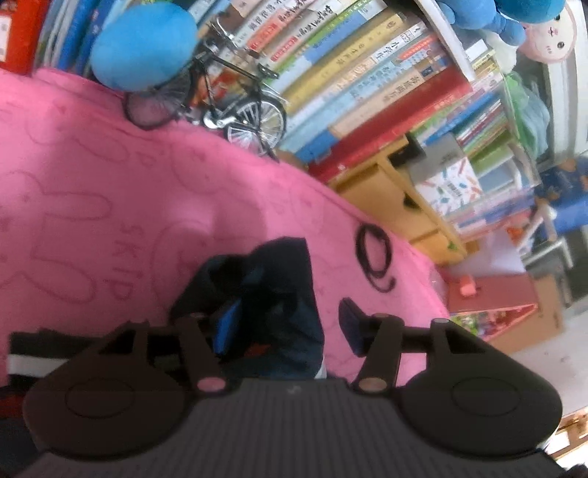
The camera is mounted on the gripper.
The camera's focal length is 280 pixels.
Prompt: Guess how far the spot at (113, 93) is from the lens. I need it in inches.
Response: 6.4 inches

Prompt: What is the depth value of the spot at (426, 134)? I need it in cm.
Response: 34.9 centimetres

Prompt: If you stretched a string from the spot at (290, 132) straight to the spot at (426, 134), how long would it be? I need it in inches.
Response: 8.1 inches

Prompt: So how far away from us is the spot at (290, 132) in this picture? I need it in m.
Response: 0.304 metres

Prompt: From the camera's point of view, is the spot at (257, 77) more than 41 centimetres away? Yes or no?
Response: no

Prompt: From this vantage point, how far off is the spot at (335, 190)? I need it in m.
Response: 0.348 metres

